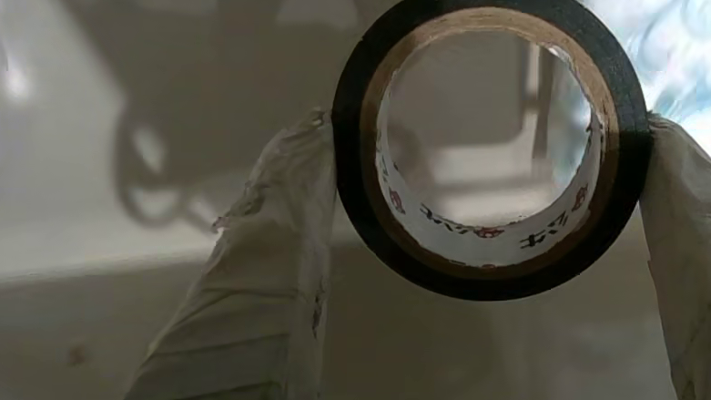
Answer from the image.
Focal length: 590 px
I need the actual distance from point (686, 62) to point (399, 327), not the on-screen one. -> 6 inches
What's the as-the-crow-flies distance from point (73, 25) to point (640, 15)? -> 7 inches
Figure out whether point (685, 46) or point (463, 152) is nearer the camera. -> point (685, 46)
